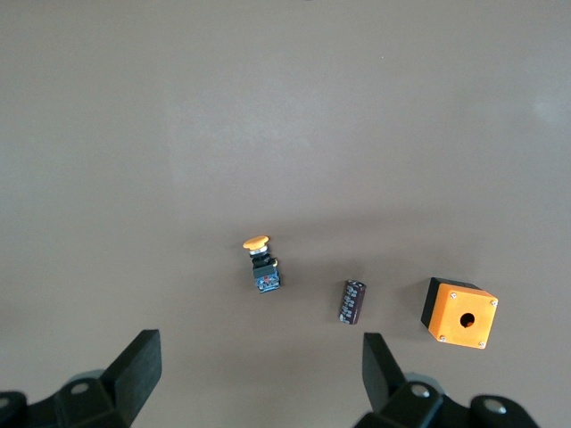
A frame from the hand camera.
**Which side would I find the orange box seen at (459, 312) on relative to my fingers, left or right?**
Going by the photo, right.

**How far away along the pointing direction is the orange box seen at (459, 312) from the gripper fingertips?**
The orange box seen at (459, 312): 12.0 inches.

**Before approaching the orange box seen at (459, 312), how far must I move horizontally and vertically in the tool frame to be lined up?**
Go 10.0 inches to the right and 4.5 inches down.

